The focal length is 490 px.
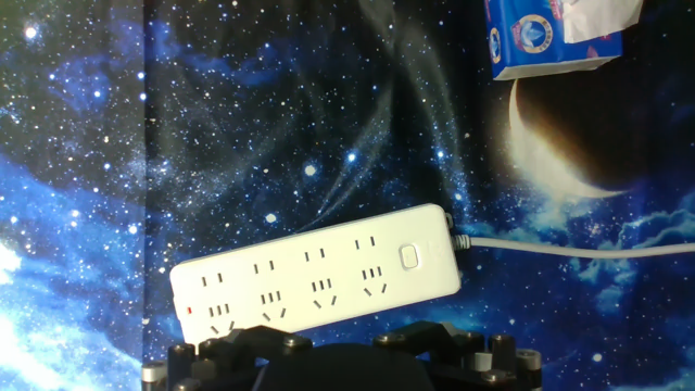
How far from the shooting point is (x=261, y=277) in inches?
15.50

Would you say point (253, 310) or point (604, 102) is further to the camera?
point (604, 102)

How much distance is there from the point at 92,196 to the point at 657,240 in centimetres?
48.8

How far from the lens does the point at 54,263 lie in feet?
1.375

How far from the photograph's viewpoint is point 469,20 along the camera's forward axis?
42.4cm

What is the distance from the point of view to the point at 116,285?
421mm

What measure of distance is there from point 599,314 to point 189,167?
37.7 cm

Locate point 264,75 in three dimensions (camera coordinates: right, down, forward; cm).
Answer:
(-7.5, -10.0, 42.4)

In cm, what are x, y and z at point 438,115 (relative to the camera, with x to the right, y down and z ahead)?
(7.5, -6.5, 42.5)

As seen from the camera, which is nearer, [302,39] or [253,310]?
[253,310]

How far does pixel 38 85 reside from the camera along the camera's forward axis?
0.419 m

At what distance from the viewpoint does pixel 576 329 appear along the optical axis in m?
0.427

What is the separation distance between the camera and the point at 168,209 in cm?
42.2

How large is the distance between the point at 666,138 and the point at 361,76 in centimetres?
27.1

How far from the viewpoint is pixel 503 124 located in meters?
0.426

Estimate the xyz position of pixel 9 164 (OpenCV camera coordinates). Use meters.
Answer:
(-0.291, -0.022, 0.418)

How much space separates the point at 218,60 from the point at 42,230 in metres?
0.208

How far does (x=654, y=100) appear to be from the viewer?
42.9cm

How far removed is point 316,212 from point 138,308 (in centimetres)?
17.2

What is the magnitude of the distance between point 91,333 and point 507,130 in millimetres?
396
